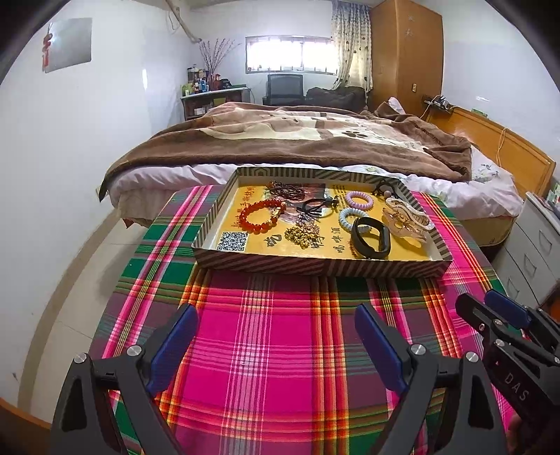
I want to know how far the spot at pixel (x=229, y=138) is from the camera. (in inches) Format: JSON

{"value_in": 29.7}

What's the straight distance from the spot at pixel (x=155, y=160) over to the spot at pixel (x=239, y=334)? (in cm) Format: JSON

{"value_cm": 62.0}

